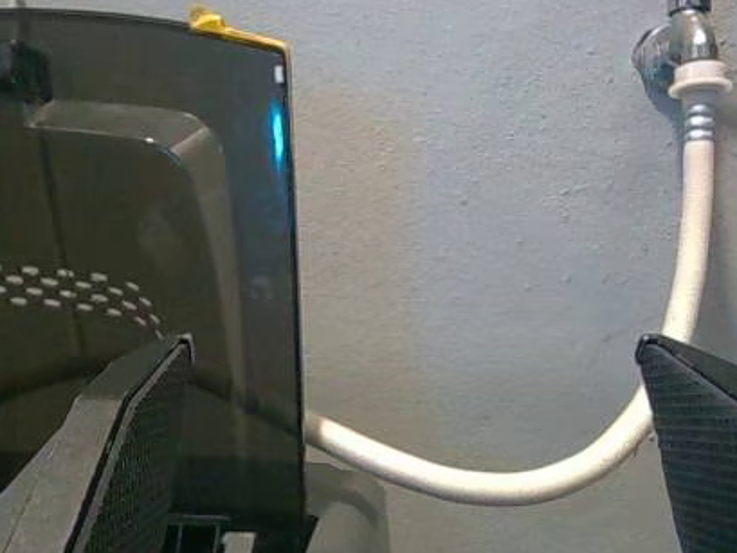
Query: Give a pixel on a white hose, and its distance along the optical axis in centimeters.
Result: (554, 480), 40.8 centimeters
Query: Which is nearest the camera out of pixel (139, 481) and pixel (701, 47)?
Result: pixel (139, 481)
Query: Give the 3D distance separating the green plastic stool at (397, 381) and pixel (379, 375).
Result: not found
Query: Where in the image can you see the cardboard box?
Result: not in frame
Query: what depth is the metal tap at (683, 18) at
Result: 49.4 centimeters
